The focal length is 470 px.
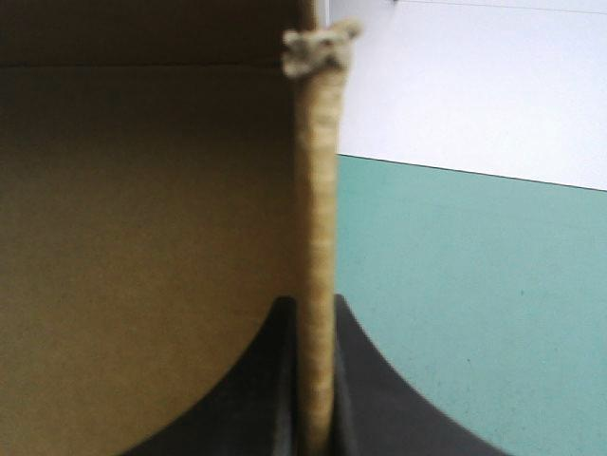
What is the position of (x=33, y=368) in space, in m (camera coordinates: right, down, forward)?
(-0.104, 0.063, 0.183)

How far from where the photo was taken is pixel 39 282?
0.605 ft

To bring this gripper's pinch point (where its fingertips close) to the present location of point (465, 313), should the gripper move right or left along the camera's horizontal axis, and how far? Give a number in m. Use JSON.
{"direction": "right", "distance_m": 0.150}

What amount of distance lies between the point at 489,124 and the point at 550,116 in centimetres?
7.4

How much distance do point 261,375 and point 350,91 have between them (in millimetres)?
575

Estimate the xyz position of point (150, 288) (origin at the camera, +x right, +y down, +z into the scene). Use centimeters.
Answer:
(-5.8, 3.1, 17.9)

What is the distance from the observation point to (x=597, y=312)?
0.431m

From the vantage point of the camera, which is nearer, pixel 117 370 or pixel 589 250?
pixel 117 370

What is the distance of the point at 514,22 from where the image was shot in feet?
2.257

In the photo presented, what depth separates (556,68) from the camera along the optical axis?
0.624 m

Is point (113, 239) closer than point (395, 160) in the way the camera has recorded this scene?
Yes

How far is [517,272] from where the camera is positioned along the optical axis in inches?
18.04

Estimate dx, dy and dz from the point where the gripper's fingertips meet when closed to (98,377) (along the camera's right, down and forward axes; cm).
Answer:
(-7.9, 3.3, 5.7)

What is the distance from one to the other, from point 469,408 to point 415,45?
1.590 ft

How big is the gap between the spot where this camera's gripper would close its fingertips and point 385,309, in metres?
0.338

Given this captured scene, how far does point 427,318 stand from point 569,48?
1.494 feet

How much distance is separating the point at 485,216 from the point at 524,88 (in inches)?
8.34

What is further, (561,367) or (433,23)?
(433,23)

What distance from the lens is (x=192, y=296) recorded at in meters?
0.177

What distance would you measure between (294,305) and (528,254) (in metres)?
0.424

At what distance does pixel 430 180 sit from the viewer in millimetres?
529

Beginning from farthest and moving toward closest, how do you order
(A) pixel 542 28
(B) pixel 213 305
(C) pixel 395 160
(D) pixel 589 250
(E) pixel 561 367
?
(A) pixel 542 28, (C) pixel 395 160, (D) pixel 589 250, (E) pixel 561 367, (B) pixel 213 305

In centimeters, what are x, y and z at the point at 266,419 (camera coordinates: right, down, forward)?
(-0.5, 3.1, 6.8)

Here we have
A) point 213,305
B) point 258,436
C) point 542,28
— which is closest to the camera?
point 258,436

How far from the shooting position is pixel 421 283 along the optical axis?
0.457 meters

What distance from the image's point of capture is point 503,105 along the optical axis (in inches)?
23.15

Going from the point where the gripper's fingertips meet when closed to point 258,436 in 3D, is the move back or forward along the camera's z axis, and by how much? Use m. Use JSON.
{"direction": "back", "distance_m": 0.059}
